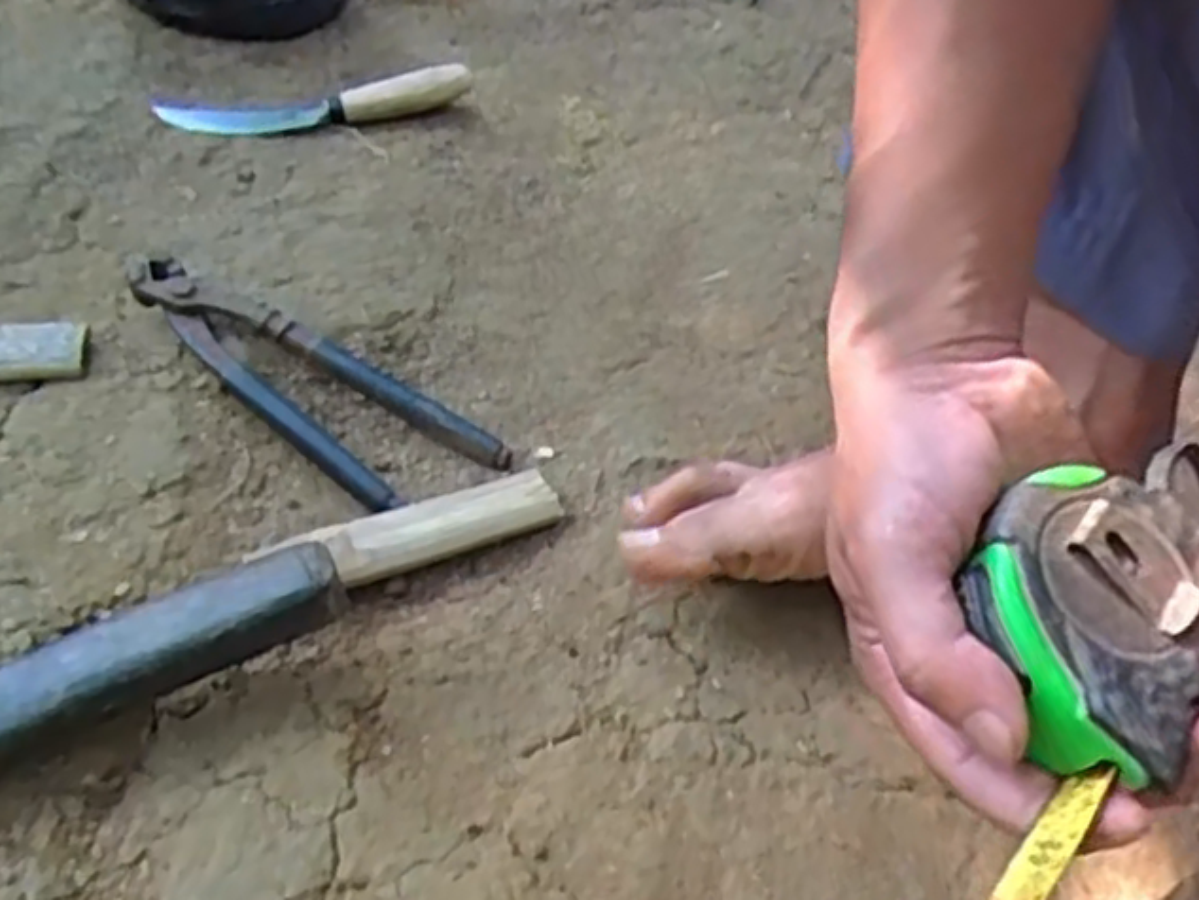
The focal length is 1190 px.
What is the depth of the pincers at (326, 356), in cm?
59.0
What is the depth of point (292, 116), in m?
0.761
